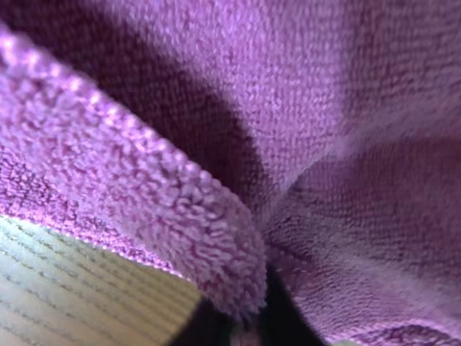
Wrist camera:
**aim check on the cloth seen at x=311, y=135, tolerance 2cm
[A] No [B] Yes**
A

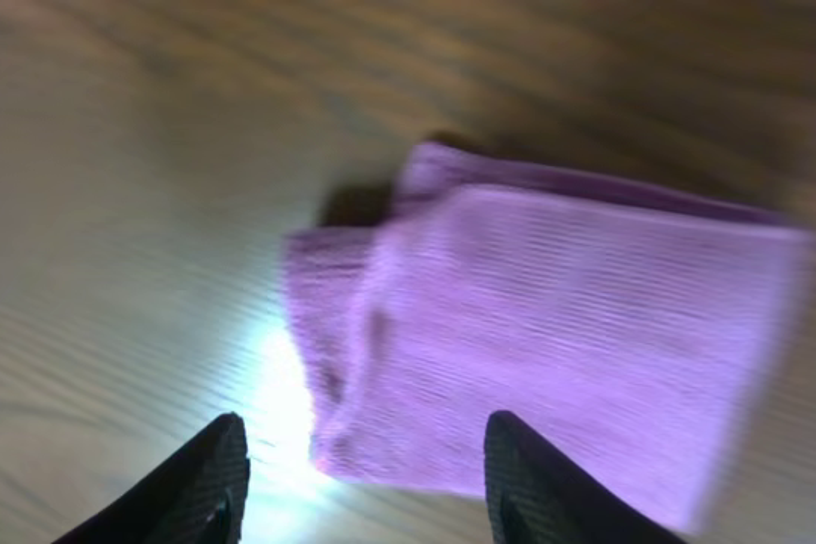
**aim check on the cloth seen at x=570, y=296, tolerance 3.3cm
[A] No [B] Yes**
A

